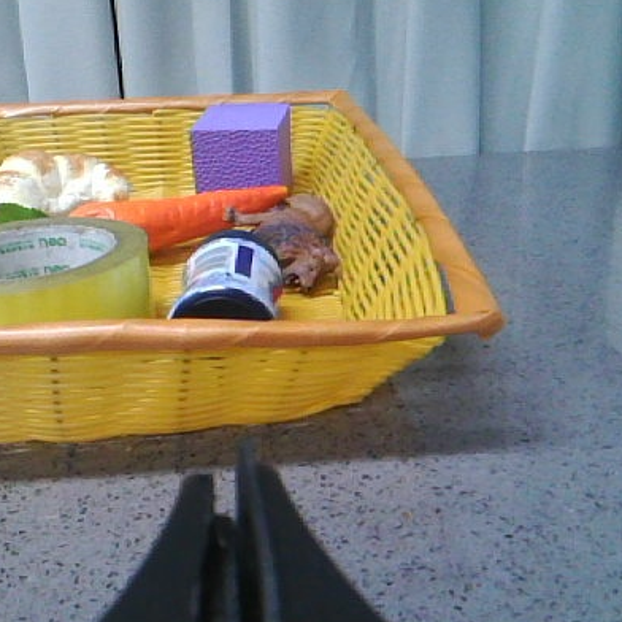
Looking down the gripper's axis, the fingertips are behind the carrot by 36.3cm.
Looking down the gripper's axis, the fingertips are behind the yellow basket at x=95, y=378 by 14.8cm.
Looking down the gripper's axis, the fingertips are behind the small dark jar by 21.0cm.
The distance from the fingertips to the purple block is 41.8cm.
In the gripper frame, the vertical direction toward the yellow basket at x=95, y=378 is down.
